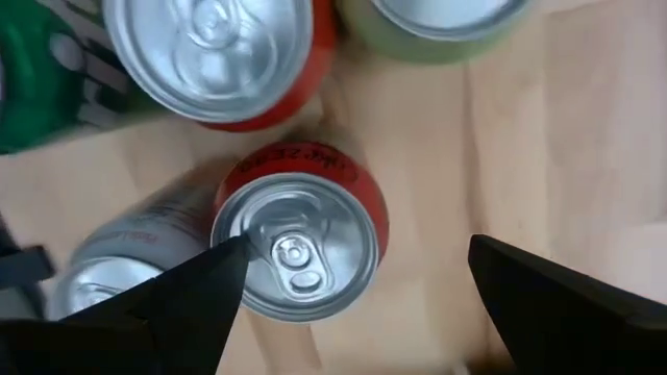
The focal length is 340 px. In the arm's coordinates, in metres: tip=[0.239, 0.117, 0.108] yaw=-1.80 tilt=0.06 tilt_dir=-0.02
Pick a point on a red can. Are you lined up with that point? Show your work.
Red can: pixel (300, 242)
Going straight down, the gripper lands at: (363, 243)
Offset right in the image: about -0.020 m
Offset up in the image: about 0.002 m
Image right, in the arm's axes = (cos(yaw), sin(yaw)) = (cos(-1.80), sin(-1.80)) = (-0.227, -0.974)
Image up, in the arm's axes = (-sin(yaw), cos(yaw)) = (0.974, -0.227)
Move = offset right * image right + offset up * image up = -0.020 * (-0.227, -0.974) + 0.002 * (0.974, -0.227) = (0.006, 0.019) m
New position = tip + move = (0.239, 0.117) + (0.006, 0.019) = (0.245, 0.136) m
Length of the move = sqrt(0.006^2 + 0.019^2) = 0.01992 m
Lined up (within 0.02 m)? 0.01992 < 0.02, so yes
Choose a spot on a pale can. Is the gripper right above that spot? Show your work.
Pale can: pixel (443, 21)
Going straight down, the gripper lands at: (363, 243)
Offset right in the image: about 0.021 m
Offset up in the image: about 0.068 m
Image right, in the arm's axes = (cos(yaw), sin(yaw)) = (cos(-1.80), sin(-1.80)) = (-0.227, -0.974)
Image up, in the arm's axes = (-sin(yaw), cos(yaw)) = (0.974, -0.227)
Move = offset right * image right + offset up * image up = 0.021 * (-0.227, -0.974) + 0.068 * (0.974, -0.227) = (0.061, -0.036) m
New position = tip + move = (0.239, 0.117) + (0.061, -0.036) = (0.300, 0.081) m
Length of the move = sqrt(0.061^2 + (-0.036)^2) = 0.071 m
Lined up (within 0.02 m)? 0.071 >= 0.02, so no
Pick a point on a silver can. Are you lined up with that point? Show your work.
Silver can: pixel (115, 273)
Going straight down, the gripper lands at: (363, 243)
Offset right in the image: about -0.085 m
Offset up in the image: about -0.012 m
Image right, in the arm's axes = (cos(yaw), sin(yaw)) = (cos(-1.80), sin(-1.80)) = (-0.227, -0.974)
Image up, in the arm's axes = (-sin(yaw), cos(yaw)) = (0.974, -0.227)
Move = offset right * image right + offset up * image up = -0.085 * (-0.227, -0.974) + (-0.012) * (0.974, -0.227) = (0.008, 0.086) m
New position = tip + move = (0.239, 0.117) + (0.008, 0.086) = (0.247, 0.203) m
Length of the move = sqrt(0.008^2 + 0.086^2) = 0.086 m
Lined up (within 0.02 m)? 0.086 >= 0.02, so no
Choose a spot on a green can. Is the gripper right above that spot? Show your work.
Green can: pixel (42, 78)
Going straight down, the gripper lands at: (363, 243)
Offset right in the image: about -0.104 m
Offset up in the image: about 0.053 m
Image right, in the arm's axes = (cos(yaw), sin(yaw)) = (cos(-1.80), sin(-1.80)) = (-0.227, -0.974)
Image up, in the arm's axes = (-sin(yaw), cos(yaw)) = (0.974, -0.227)
Move = offset right * image right + offset up * image up = -0.104 * (-0.227, -0.974) + 0.053 * (0.974, -0.227) = (0.075, 0.089) m
New position = tip + move = (0.239, 0.117) + (0.075, 0.089) = (0.314, 0.206) m
Length of the move = sqrt(0.075^2 + 0.089^2) = 0.116 m
Lined up (within 0.02 m)? 0.116 >= 0.02, so no
